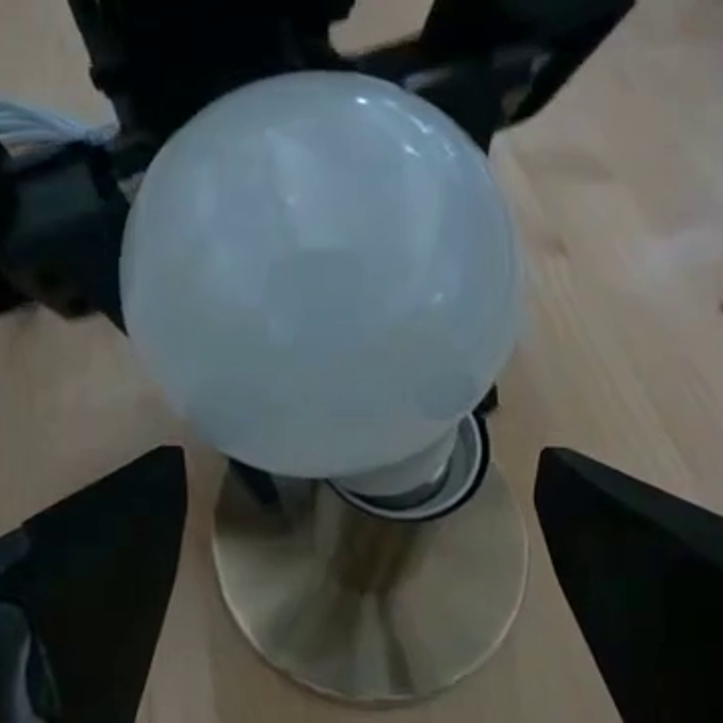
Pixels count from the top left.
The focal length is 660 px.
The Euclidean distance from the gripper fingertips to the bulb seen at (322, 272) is 4.3 cm.
